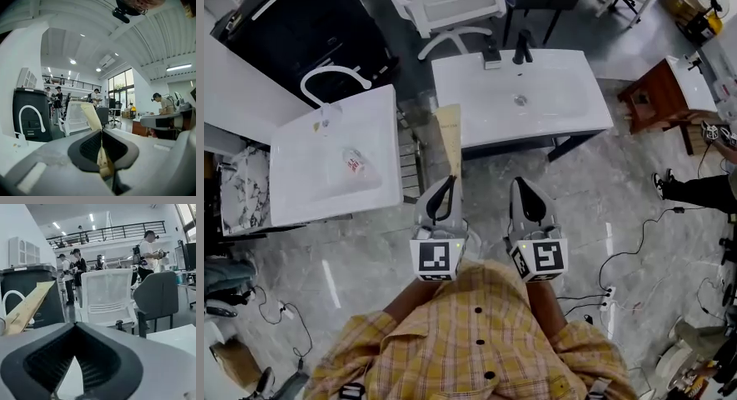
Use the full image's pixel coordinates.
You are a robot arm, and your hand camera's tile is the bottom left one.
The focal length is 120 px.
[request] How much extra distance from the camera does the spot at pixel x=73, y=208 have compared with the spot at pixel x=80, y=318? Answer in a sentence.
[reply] Along the optical axis, the spot at pixel x=73, y=208 is offset behind the spot at pixel x=80, y=318 by 3.35 m.
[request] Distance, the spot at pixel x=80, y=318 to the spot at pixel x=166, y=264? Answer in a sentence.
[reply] The spot at pixel x=80, y=318 and the spot at pixel x=166, y=264 sit about 5.20 m from each other.
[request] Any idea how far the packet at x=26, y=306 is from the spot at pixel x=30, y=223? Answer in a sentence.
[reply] The vector from the packet at x=26, y=306 to the spot at pixel x=30, y=223 has a length of 3.78 m.
